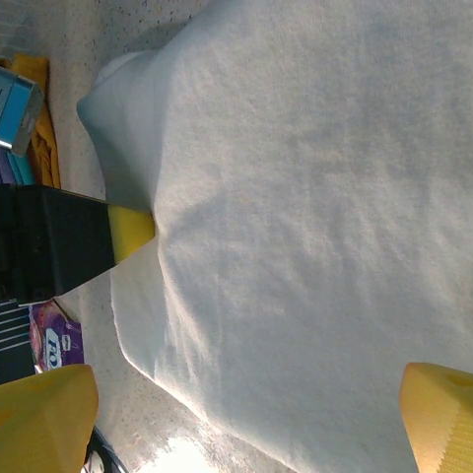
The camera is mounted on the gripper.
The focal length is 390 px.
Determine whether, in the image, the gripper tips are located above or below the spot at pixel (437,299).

below

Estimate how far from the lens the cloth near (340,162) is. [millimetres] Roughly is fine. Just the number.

147

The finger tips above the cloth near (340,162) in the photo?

no

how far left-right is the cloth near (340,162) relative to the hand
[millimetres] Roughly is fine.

36 to the right

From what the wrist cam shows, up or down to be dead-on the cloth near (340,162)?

up

